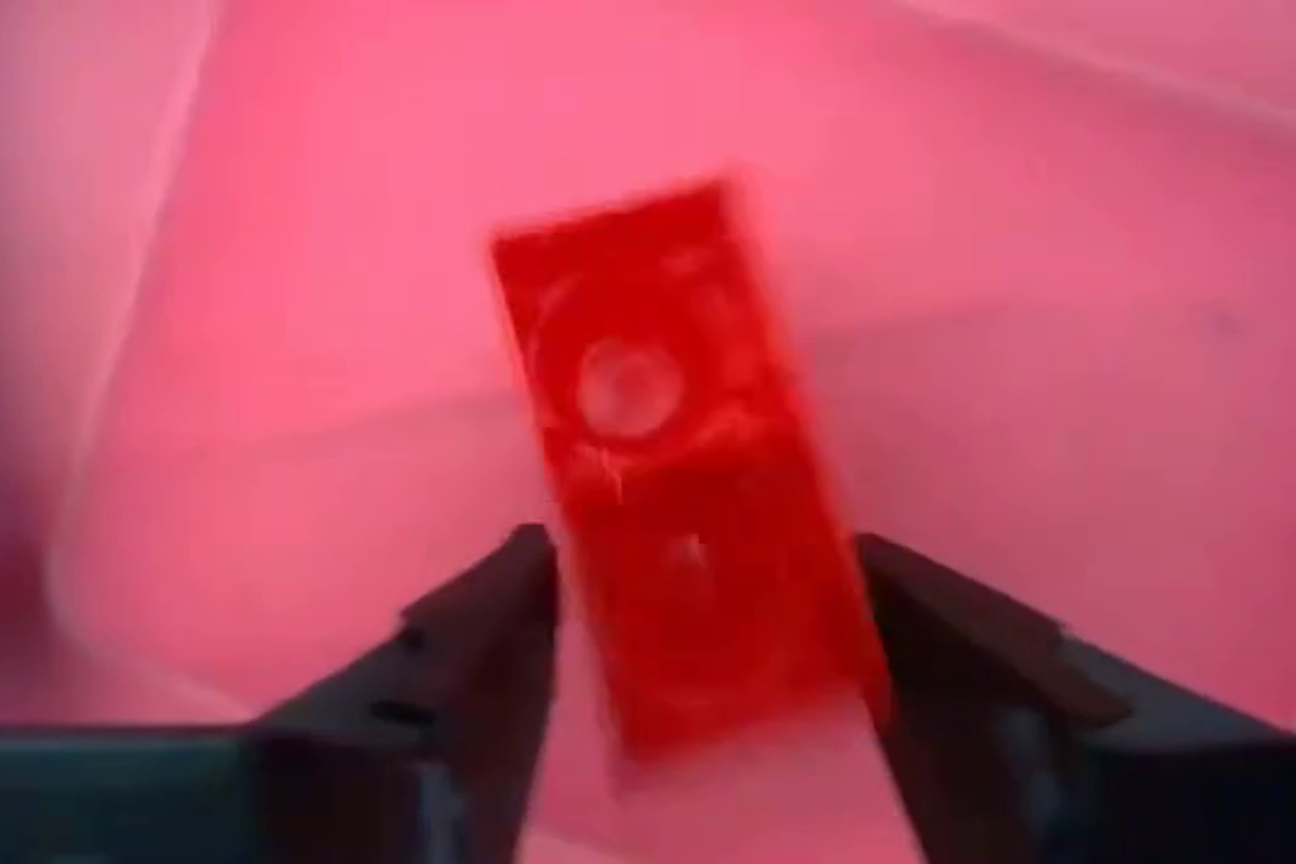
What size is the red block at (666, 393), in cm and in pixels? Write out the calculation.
Real span ≈ 6.2 cm
Endpoints: (617, 213), (757, 720)
Span in the image = √((757 - 617)² + (720 - 213)²) = 526 px
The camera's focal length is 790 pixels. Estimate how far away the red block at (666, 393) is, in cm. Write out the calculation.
Distance = focal length × real span / span in the image = 790 × 6.2 / 526 = 9.3 cm
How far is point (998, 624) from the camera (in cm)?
7.7
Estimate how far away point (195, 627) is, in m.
0.152
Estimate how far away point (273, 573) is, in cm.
15.0
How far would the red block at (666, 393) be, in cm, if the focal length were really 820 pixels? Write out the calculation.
Distance = focal length × real span / span in the image = 820 × 6.2 / 526 = 9.7 cm
